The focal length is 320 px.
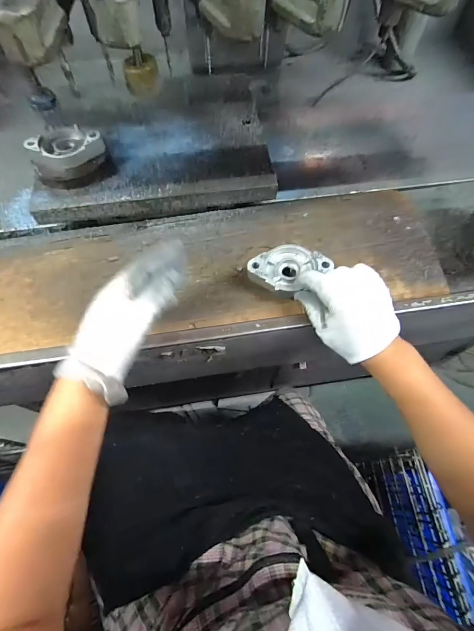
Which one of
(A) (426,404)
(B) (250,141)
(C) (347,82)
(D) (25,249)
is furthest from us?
(C) (347,82)

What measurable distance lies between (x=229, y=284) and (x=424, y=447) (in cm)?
30.3

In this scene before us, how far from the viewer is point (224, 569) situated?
42.6 cm

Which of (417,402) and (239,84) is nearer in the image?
(417,402)

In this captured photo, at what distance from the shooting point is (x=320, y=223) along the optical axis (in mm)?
468

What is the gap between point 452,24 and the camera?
3.312 ft

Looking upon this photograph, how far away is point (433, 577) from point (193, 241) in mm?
805

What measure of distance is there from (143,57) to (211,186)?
0.165m

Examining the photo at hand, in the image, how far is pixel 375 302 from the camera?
359 mm

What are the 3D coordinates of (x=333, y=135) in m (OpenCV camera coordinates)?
(0.180, -0.339, 0.610)

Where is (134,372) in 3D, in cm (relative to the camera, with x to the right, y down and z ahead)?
(-14.3, 7.9, 45.3)

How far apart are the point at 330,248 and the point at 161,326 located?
252 mm

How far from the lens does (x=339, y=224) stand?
0.460 metres

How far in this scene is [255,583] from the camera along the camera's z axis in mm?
384

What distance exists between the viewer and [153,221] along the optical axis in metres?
0.486

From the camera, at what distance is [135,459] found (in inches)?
22.19

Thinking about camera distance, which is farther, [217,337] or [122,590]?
[122,590]

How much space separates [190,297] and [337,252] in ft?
0.686

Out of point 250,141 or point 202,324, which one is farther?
point 250,141

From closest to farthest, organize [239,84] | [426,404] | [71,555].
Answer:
[71,555] < [426,404] < [239,84]

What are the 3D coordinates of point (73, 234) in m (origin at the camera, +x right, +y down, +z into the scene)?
(-0.236, -0.117, 0.471)

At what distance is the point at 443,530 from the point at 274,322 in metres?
0.604

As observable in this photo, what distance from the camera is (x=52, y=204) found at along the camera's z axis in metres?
0.451
